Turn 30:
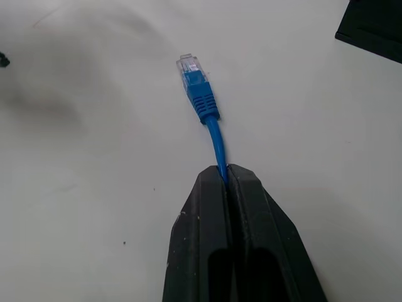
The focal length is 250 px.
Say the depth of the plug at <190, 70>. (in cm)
about 14.3 cm
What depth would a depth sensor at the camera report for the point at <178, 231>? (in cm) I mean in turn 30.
about 6.6 cm
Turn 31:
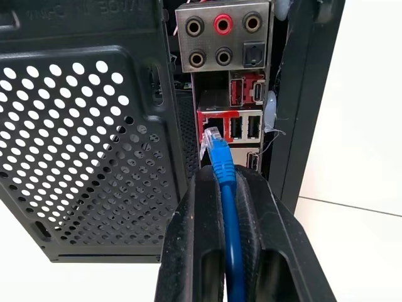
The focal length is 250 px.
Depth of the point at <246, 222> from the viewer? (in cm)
about 6.4 cm
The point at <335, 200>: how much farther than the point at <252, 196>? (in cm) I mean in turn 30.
about 3.0 cm
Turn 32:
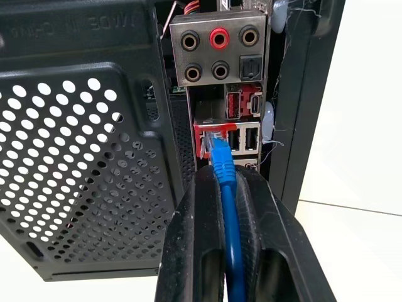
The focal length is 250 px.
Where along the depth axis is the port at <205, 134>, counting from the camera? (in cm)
about 11.6 cm
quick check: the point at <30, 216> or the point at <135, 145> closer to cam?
the point at <135, 145>
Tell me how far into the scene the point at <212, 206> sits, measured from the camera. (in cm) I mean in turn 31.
about 6.6 cm
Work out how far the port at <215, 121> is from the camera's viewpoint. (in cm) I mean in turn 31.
about 12.0 cm
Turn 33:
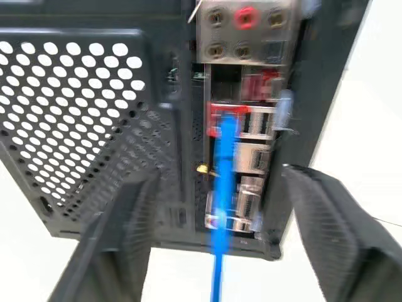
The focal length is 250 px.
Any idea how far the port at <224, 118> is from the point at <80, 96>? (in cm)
about 7.5 cm
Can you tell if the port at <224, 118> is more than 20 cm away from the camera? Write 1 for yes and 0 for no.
0
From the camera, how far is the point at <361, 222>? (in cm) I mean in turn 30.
about 9.6 cm
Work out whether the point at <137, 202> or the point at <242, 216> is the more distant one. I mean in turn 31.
the point at <137, 202>
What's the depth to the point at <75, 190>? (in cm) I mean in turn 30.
about 10.9 cm
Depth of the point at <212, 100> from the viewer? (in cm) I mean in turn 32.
about 12.3 cm
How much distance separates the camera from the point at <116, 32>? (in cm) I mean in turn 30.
about 18.2 cm
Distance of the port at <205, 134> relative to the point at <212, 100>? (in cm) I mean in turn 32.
about 1.9 cm
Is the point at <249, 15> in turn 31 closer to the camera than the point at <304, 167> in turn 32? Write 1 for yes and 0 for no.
1
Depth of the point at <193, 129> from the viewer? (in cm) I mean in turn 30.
about 12.5 cm
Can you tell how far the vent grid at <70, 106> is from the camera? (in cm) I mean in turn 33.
about 13.2 cm
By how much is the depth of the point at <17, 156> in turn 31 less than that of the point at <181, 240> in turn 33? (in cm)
7.2 cm
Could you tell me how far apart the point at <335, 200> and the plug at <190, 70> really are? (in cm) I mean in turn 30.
about 9.9 cm
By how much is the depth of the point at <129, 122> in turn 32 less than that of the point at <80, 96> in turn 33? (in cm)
2.1 cm
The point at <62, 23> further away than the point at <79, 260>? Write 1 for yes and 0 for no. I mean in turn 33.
1
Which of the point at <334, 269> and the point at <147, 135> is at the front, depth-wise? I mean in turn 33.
the point at <334, 269>
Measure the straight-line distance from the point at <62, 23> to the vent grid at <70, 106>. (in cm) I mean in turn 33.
about 4.2 cm
